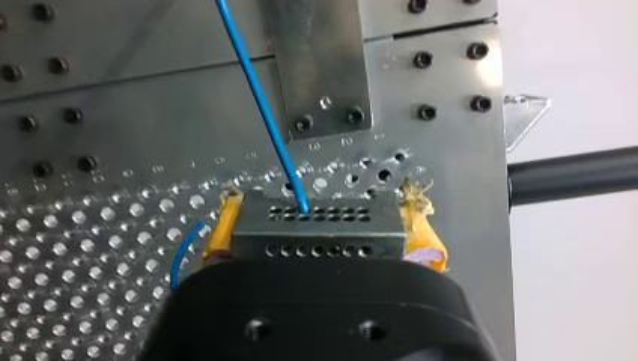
Checking: how far is the table located at (113, 248) from my camera right now, in inches? -> 12.1
By what amount is the spot at pixel (571, 206) deeper than the spot at pixel (337, 122), in inches? -> 1.7
How far is the table located at (113, 248) away from the spot at pixel (401, 38), in inches? -> 9.2
Please tell me the depth of the spot at pixel (80, 106) as seen from the camera. Use inches. -> 11.2
Tell me the distance from the camera to the spot at pixel (384, 134). Use inches. -> 11.3
